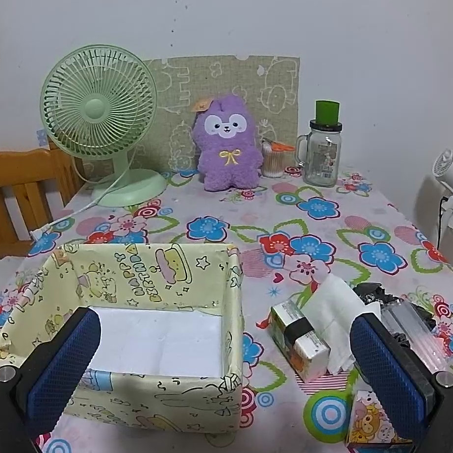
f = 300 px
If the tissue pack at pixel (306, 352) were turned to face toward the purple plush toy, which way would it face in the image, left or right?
left
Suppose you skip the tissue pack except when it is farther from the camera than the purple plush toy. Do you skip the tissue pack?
yes
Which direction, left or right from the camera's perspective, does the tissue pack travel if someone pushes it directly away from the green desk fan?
right
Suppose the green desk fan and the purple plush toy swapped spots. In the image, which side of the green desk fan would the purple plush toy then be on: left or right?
left
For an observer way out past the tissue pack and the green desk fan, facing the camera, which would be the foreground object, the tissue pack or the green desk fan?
the green desk fan
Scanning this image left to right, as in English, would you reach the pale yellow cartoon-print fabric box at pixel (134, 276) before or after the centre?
before
